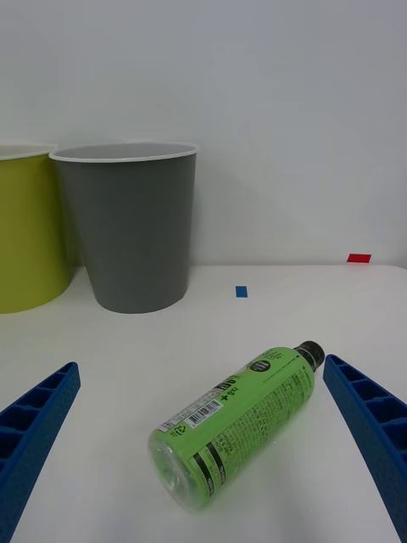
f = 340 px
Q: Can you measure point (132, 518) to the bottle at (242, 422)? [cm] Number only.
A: 11.1
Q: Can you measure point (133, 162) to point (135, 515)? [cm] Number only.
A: 34.7
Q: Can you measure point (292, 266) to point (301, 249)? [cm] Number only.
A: 3.8
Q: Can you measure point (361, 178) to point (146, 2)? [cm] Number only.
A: 44.1
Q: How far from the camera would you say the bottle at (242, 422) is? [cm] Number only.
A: 26.7
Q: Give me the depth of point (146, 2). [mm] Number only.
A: 474
